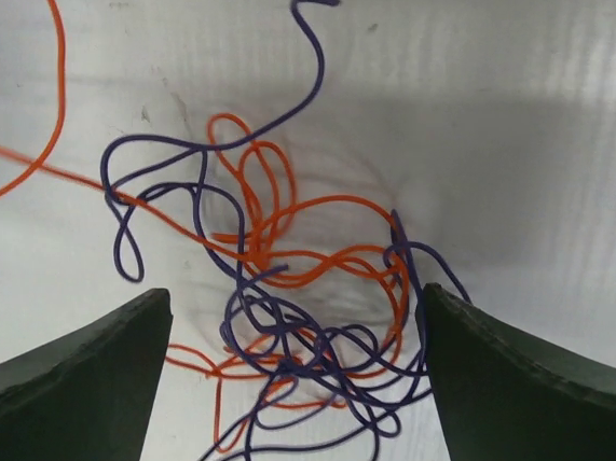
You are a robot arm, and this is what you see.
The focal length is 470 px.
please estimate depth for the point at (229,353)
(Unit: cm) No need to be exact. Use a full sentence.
Judging by eye, the point at (229,353) is 20 cm from the camera.

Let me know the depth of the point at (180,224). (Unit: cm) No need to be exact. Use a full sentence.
The estimated depth of the point at (180,224) from the camera is 18 cm.

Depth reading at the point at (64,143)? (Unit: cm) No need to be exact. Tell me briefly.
The depth of the point at (64,143) is 18 cm.

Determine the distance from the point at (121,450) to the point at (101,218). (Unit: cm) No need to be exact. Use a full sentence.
The estimated distance from the point at (101,218) to the point at (121,450) is 11 cm.

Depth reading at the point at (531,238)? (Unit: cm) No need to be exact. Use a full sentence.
The image puts the point at (531,238) at a depth of 14 cm.

